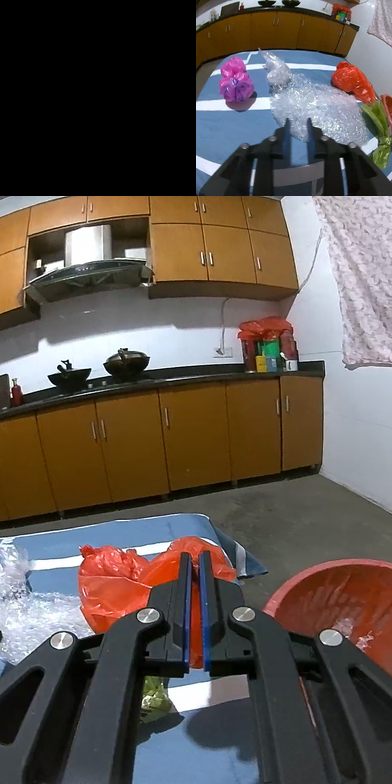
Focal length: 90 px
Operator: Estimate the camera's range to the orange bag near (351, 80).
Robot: 181 mm
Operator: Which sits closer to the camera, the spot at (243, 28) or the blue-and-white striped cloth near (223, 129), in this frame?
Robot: the blue-and-white striped cloth near (223, 129)
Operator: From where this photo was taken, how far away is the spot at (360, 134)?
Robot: 114 mm
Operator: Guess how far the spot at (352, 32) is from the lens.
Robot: 1182 mm
